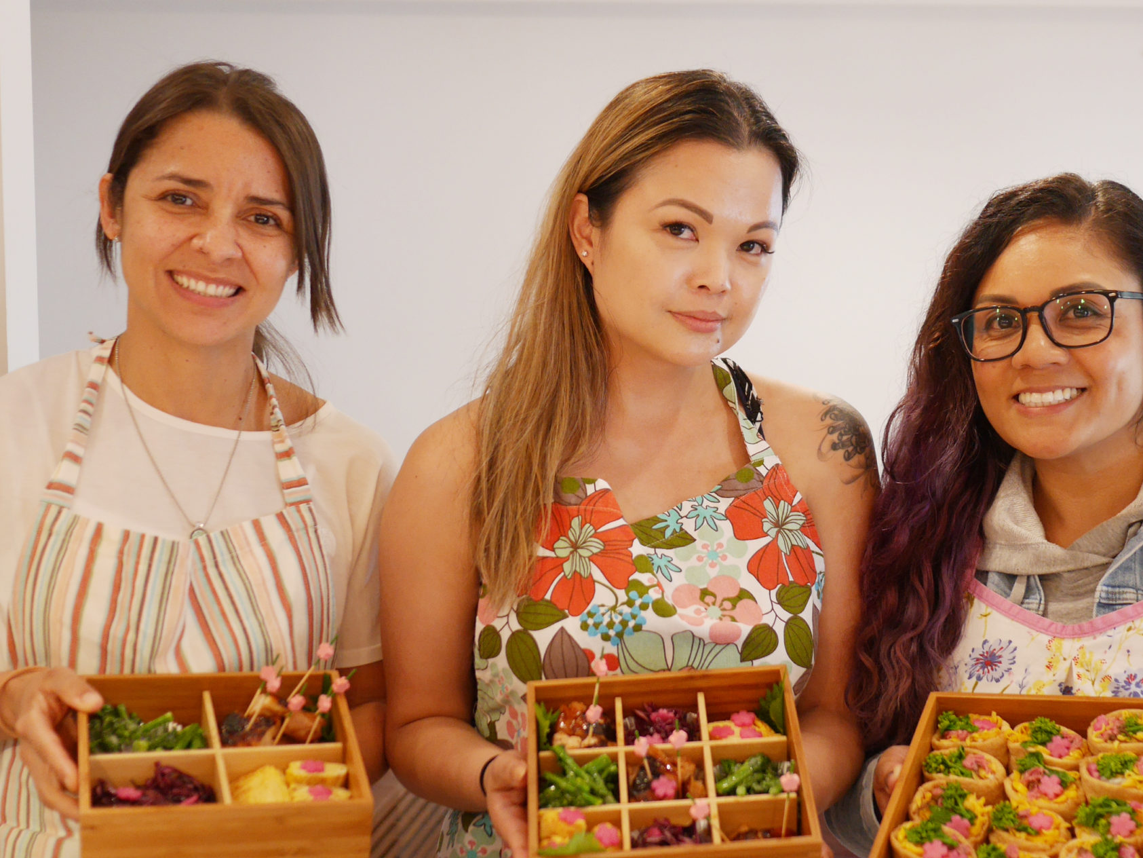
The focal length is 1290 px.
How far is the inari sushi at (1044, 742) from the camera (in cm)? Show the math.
Edges: (1006, 739), (1086, 746)
Physical size ≈ 8.3 cm
Size in the image = √((1086 − 1006)² + (746 − 739)²) = 80 px
Depth = focal length × physical size / size in the image = 1290 × 8.3 / 80 = 133.8 cm
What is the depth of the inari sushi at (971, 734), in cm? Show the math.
Edges: (935, 728), (1007, 741)
Physical size ≈ 7.7 cm
Size in the image = √((1007 − 935)² + (741 − 728)²) = 73 px
Depth = focal length × physical size / size in the image = 1290 × 7.7 / 73 = 136.1 cm
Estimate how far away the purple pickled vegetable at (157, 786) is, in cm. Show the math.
Edges: (90, 792), (214, 790)
Physical size ≈ 11.5 cm
Size in the image = √((214 − 90)² + (792 − 790)²) = 124 px
Depth = focal length × physical size / size in the image = 1290 × 11.5 / 124 = 119.6 cm
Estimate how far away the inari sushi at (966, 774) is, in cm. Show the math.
Edges: (925, 759), (1004, 789)
Physical size ≈ 8.5 cm
Size in the image = √((1004 − 925)² + (789 − 759)²) = 85 px
Depth = focal length × physical size / size in the image = 1290 × 8.5 / 85 = 129.0 cm
